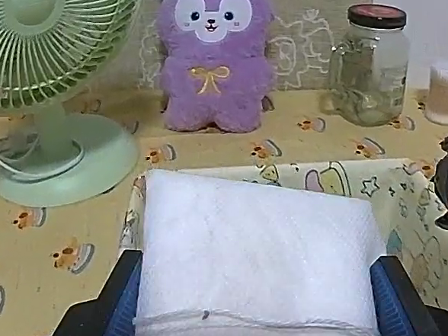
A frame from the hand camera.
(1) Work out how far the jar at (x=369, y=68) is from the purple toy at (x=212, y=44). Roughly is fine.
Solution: ~184 millimetres
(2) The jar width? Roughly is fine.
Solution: ~92 millimetres
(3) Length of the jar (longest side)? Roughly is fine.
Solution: ~149 millimetres
